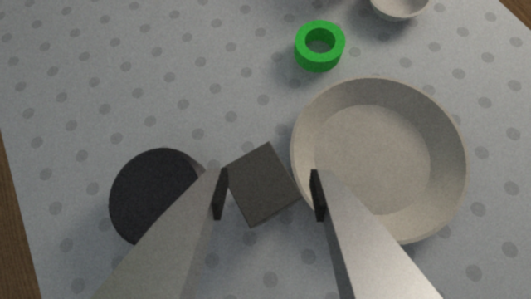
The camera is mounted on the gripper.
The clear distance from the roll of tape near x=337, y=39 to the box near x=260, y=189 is 12cm.
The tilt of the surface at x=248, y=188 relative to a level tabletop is 0 deg.
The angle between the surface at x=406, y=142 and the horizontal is 0 deg.
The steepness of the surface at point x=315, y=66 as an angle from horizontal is 89 deg.
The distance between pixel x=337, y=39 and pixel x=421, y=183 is 17cm.
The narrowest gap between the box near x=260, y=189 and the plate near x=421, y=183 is 1cm.
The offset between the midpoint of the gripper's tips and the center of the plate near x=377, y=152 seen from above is 10cm.
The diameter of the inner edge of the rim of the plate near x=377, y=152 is 15cm.
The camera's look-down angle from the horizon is 74 deg.
